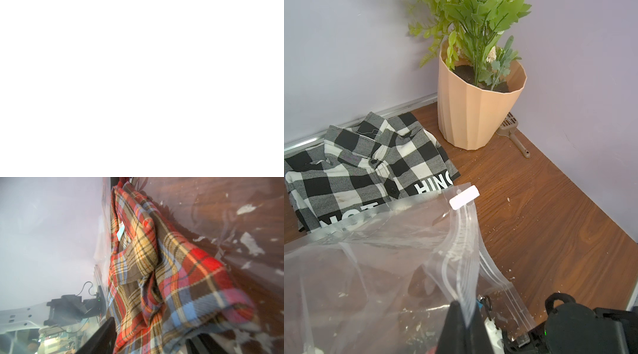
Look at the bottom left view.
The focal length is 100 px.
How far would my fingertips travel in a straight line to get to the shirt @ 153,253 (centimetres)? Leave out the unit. 6.4
